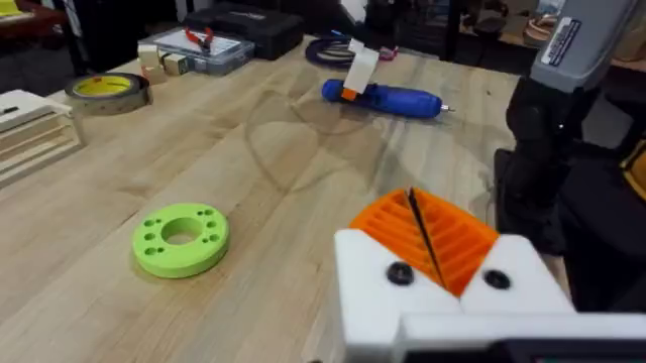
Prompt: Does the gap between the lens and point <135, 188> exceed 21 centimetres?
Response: yes

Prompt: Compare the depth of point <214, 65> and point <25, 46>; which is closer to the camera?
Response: point <214, 65>

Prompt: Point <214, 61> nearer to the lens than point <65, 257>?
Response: no

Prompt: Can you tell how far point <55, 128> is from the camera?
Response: 46.8 centimetres

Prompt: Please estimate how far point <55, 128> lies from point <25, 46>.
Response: 342.3 centimetres

